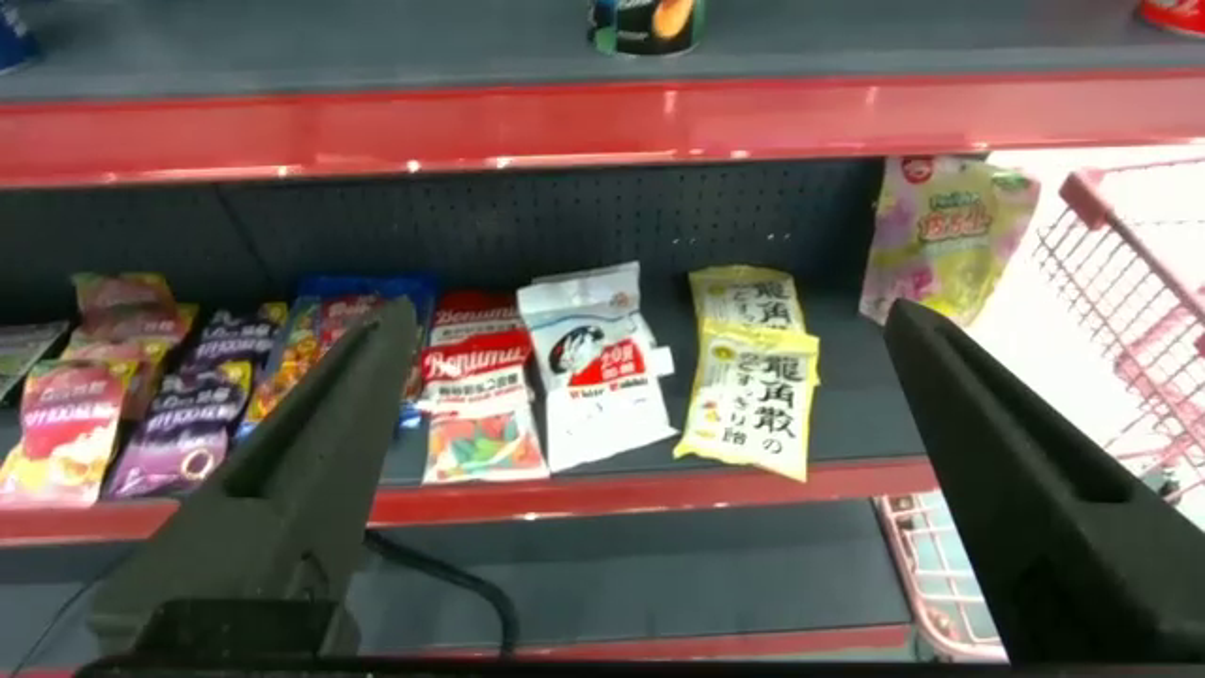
Q: The red snack bag at (x=482, y=443) — how wide is it in reality?
A: 109mm
Q: Before I go further, how long is the red snack bag at (x=482, y=443)?
A: 161mm
Q: What's the camera depth reading for the red snack bag at (x=482, y=443)?
A: 646mm
